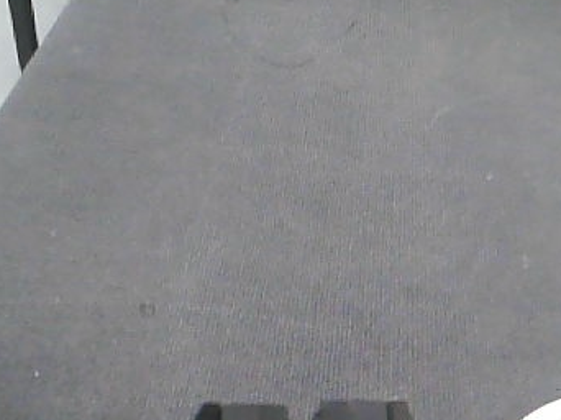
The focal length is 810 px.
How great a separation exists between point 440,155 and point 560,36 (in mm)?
207

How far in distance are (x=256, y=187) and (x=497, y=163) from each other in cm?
16.4

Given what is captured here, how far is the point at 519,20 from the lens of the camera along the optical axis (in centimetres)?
68.4

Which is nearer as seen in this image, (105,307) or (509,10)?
(105,307)

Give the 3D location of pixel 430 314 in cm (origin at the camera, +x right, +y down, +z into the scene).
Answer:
(8.1, 5.6, 43.6)

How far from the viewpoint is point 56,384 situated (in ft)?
1.260

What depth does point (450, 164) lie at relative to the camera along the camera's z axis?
0.535m

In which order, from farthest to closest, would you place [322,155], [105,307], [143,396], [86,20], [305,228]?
[86,20] → [322,155] → [305,228] → [105,307] → [143,396]

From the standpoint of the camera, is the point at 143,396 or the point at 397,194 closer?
the point at 143,396

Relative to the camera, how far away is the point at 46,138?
1.715 ft

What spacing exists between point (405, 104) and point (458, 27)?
0.128 m

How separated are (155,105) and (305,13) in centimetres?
17.7

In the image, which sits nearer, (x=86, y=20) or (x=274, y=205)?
(x=274, y=205)

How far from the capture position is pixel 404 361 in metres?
0.410

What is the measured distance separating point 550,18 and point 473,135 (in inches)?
7.69

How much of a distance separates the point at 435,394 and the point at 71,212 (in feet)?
0.755

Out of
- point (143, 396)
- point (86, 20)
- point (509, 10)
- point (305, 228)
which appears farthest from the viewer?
point (509, 10)

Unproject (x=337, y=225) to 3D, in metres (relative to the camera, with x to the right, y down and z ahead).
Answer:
(0.034, 0.009, 0.482)

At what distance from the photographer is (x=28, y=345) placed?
40.0 cm

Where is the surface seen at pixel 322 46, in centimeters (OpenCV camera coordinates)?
(3.2, -12.7, 63.1)

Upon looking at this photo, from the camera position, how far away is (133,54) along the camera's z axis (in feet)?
1.984

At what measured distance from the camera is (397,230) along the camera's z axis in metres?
0.484

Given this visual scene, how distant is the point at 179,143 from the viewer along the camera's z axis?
1.738 feet
